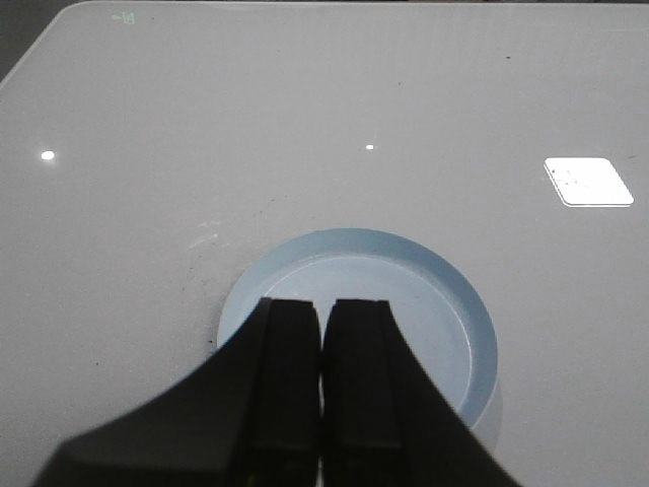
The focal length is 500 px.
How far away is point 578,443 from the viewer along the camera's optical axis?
30.1 centimetres

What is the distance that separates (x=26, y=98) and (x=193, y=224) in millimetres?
302

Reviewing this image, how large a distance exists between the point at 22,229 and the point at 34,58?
0.326 m

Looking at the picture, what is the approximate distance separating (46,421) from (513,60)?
633 millimetres

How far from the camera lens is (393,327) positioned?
10.3cm

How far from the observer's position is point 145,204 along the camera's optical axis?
0.449 meters

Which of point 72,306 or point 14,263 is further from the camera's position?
point 14,263

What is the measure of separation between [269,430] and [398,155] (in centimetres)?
44.9

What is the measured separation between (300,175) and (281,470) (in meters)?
0.418

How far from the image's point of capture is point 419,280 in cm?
39.1

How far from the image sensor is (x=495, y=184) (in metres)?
0.472

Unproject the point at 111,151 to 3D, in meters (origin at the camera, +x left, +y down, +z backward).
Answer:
(0.215, -0.070, -0.503)

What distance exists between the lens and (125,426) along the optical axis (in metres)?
0.067

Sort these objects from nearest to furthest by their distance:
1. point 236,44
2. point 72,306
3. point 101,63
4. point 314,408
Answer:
point 314,408, point 72,306, point 101,63, point 236,44

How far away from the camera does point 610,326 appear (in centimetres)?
35.9

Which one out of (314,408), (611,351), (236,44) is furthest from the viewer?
(236,44)

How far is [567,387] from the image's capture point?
12.87 inches

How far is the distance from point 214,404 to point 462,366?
295 mm

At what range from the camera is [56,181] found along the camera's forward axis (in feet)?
1.542

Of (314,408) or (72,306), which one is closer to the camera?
(314,408)

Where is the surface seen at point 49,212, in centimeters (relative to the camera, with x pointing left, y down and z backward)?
(24.2, -0.7, -44.0)

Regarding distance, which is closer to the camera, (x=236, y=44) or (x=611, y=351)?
(x=611, y=351)

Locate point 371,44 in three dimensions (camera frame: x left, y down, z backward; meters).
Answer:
(-0.063, -0.242, -0.682)
